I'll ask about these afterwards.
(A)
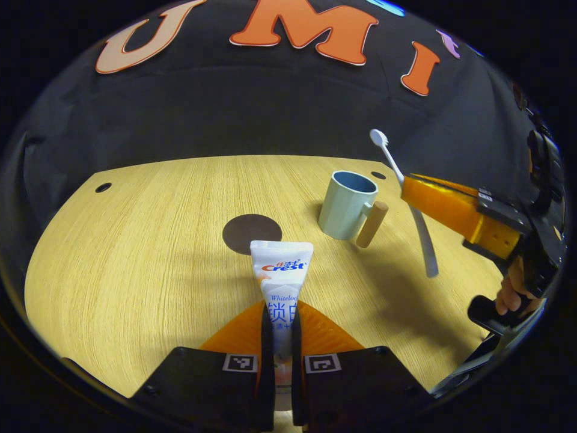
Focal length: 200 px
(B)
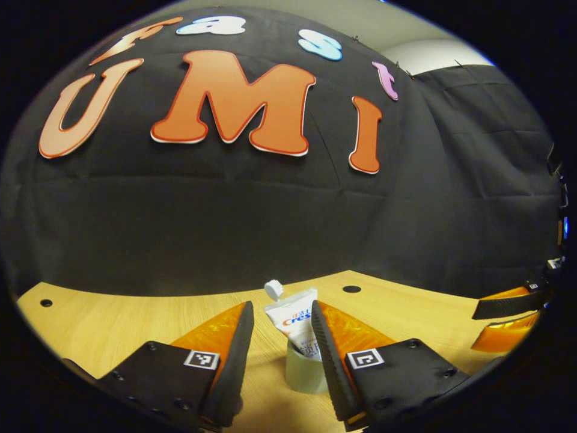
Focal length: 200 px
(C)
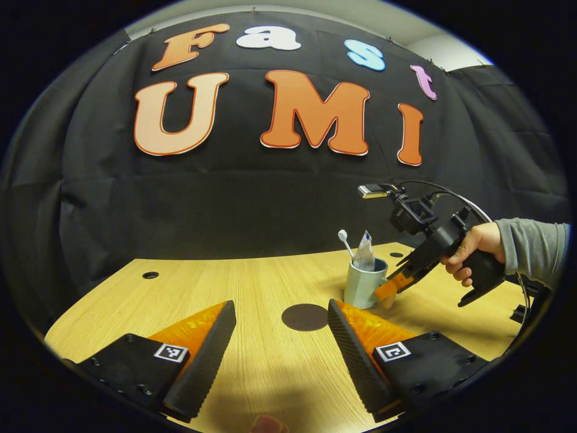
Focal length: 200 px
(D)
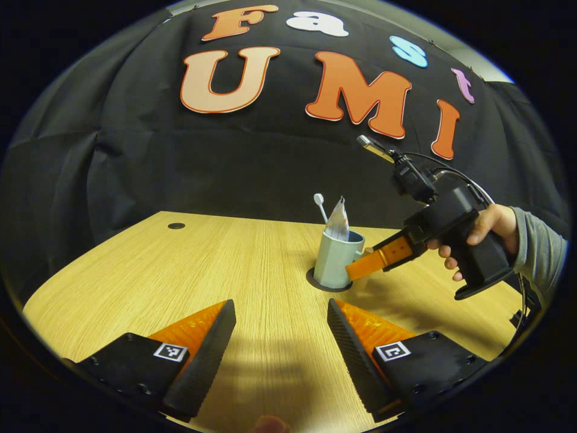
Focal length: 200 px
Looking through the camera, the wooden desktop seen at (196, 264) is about 335 mm away.
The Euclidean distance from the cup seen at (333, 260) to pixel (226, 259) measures 216 mm.
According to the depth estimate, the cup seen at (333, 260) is 307 mm from the camera.
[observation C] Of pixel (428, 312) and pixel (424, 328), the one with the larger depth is pixel (428, 312).
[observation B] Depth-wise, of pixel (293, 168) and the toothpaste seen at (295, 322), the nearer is the toothpaste seen at (295, 322).
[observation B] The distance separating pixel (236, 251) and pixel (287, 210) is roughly 169 mm.
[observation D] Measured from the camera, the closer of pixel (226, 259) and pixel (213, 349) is pixel (213, 349).
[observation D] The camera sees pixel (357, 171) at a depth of 610 mm.
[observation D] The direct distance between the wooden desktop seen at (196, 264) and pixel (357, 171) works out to 572 mm.
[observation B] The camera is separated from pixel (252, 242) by 449 mm.
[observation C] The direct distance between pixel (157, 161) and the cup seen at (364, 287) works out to 649 mm.
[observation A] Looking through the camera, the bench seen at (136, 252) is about 223 mm away.
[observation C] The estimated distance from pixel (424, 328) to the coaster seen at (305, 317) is 253 mm.
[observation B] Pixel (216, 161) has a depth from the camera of 372 mm.
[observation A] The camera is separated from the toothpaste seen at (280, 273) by 130 mm.
